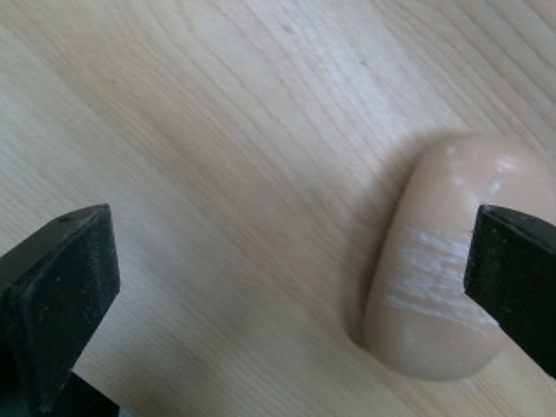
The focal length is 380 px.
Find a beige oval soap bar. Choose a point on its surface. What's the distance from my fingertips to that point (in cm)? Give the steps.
Where the fingertips would meet: pixel (300, 237), depth ≈ 11.2 cm
Beige oval soap bar: pixel (435, 337), depth ≈ 12.8 cm
Forward = object depth - fingertip depth = 12.8 - 11.2 = 1.6 cm
Right of the fingertips ≈ 4.8 cm
Down from the fingertips ≈ 3.6 cm
Distance = √(forward² + right² + down²) = √(1.6² + 4.8² + 3.6²) = 6.2 cm
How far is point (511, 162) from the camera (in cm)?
12.8
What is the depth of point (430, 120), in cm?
13.7
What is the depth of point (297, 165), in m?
0.136
